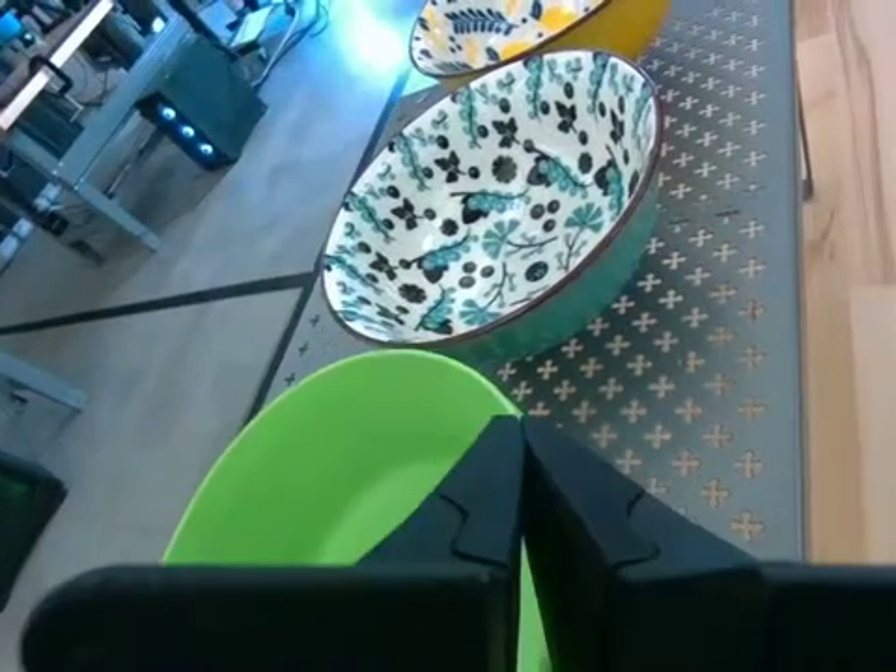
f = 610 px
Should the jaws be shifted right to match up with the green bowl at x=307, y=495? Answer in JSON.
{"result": false}
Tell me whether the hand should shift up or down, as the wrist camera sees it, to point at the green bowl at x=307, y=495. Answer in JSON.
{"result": "down"}
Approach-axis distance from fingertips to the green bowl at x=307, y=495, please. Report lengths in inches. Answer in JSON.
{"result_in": 2.3}
